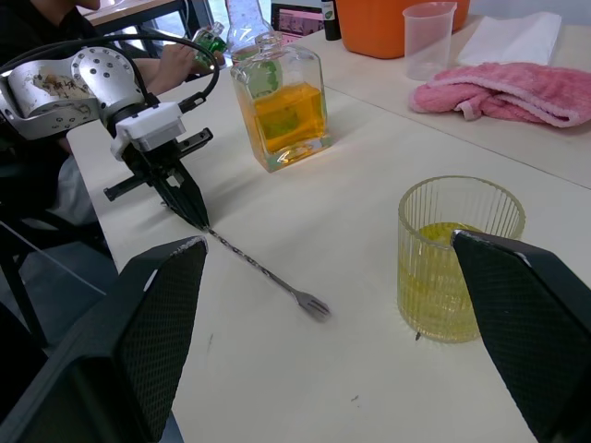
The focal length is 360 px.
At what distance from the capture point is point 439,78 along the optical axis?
0.48m

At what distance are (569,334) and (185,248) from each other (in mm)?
77

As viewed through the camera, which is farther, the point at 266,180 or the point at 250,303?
the point at 266,180

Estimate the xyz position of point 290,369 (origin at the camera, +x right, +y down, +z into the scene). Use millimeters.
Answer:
(-4, 105, 252)

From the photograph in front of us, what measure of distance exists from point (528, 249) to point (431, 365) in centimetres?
19.1

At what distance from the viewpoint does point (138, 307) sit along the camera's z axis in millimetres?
63

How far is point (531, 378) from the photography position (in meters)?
0.07

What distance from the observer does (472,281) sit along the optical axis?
94 millimetres

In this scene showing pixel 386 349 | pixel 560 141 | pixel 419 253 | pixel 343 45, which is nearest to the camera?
pixel 419 253

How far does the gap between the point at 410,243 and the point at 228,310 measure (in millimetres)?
160

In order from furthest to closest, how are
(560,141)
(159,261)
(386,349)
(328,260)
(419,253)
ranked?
(560,141) > (328,260) > (386,349) > (419,253) > (159,261)

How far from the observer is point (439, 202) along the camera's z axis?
242 mm

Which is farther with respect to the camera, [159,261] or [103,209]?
[103,209]

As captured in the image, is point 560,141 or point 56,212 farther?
point 56,212

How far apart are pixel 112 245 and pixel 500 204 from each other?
35.5 cm

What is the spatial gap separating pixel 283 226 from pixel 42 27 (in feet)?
3.52

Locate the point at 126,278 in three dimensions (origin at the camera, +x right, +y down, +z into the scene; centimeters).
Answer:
(-3.2, 1.1, 6.9)

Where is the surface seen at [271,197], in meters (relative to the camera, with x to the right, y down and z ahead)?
(-0.027, -0.023, 0.402)

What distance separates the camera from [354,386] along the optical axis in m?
0.24

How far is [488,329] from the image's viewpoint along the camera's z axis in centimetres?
8.7

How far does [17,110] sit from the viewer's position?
32.4cm

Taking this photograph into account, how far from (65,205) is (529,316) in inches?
44.15

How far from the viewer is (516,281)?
0.07m
